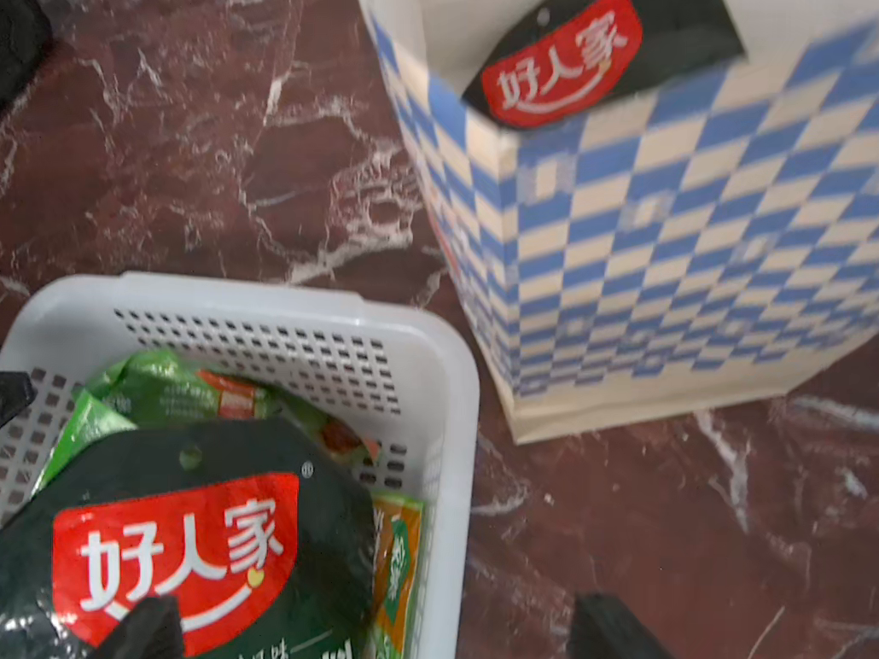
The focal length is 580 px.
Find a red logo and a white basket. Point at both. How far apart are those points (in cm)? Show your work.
Red logo: at (206, 547), depth ≈ 23.2 cm
White basket: at (377, 362), depth ≈ 30.6 cm
Gap in the image plane ≈ 9.3 cm
Depth gap = 30.6 − 23.2 = 7.4 cm
Straight-line distance = √(gap in the image plane² + depth gap²) = √(9.3² + 7.4²) = 11.9 cm
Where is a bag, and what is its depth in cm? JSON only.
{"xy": [855, 163], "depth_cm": 12.7}
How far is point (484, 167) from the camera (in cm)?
11.9
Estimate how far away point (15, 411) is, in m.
0.285
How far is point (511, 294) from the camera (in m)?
0.166
